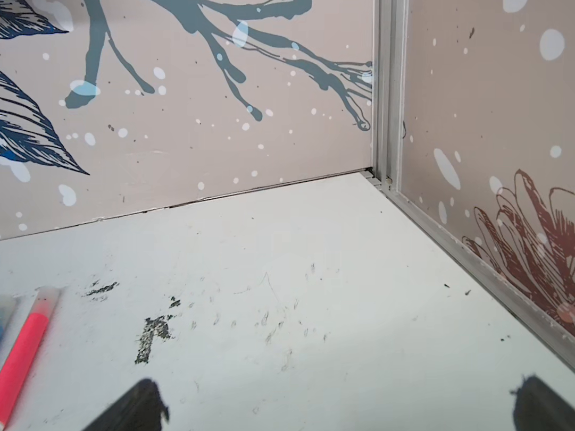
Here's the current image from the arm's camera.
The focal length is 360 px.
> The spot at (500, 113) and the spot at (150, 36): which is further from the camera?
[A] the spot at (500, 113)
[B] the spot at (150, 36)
[B] the spot at (150, 36)
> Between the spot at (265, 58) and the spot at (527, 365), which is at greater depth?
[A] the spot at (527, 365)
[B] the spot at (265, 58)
[B] the spot at (265, 58)
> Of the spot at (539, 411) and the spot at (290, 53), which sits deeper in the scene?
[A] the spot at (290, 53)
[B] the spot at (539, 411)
[A] the spot at (290, 53)
